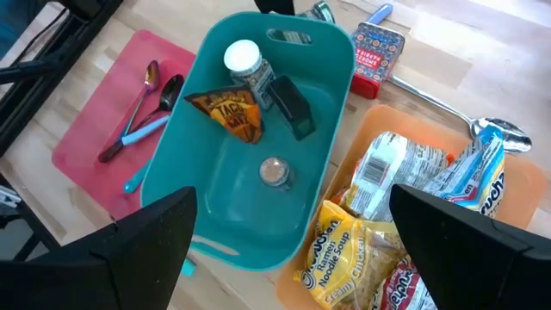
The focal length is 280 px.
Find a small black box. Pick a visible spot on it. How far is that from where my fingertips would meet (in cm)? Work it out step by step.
Where the fingertips would meet: pixel (301, 201), depth ≈ 10.9 cm
Small black box: pixel (291, 105), depth ≈ 34.6 cm
Forward = object depth - fingertip depth = 34.6 - 10.9 = 23.7 cm
Right of the fingertips ≈ 1.1 cm
Down from the fingertips ≈ -7.8 cm
Total distance = sqrt(forward^2 + right^2 + down^2) = sqrt(23.7^2 + 1.1^2 + (-7.8)^2) = 25.0 cm
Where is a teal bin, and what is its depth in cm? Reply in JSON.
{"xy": [250, 164], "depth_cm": 41.6}
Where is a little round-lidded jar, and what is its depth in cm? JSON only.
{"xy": [275, 172], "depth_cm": 36.0}
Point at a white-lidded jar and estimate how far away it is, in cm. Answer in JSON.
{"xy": [244, 59], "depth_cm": 33.3}
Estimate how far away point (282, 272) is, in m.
0.362
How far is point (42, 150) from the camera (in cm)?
52.9
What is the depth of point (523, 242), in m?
0.062
